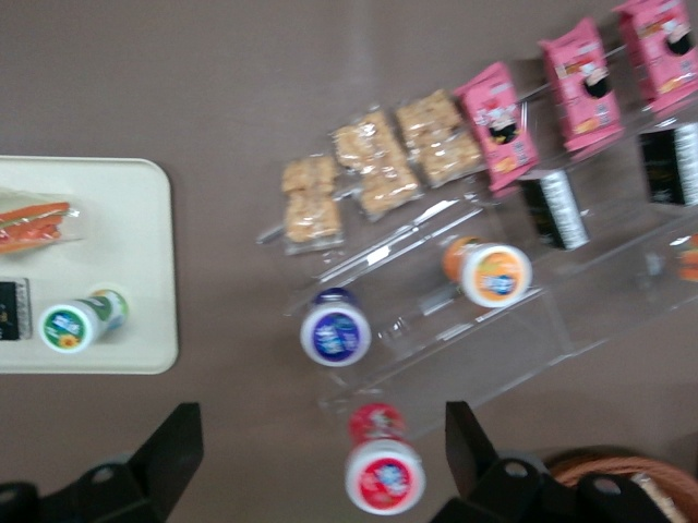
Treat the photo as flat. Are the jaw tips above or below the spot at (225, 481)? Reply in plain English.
The jaw tips appear above the spot at (225, 481) in the photo.
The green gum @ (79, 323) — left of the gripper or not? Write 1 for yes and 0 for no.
1
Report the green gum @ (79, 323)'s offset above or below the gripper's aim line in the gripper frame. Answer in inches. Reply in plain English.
The TCP, moving up or down in the end effector's frame to center on the green gum @ (79, 323), needs to go 1.9 in down.
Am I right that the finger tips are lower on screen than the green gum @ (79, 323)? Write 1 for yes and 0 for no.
1.
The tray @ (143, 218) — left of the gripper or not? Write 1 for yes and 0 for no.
1
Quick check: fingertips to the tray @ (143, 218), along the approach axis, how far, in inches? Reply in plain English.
The tray @ (143, 218) lies ahead of the gripper tips, along the gripper axis, by 14.2 in.
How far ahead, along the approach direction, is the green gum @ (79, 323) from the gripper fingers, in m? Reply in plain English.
The forward offset of the green gum @ (79, 323) from the gripper's fingertips along the gripper's pointing direction is 0.280 m.
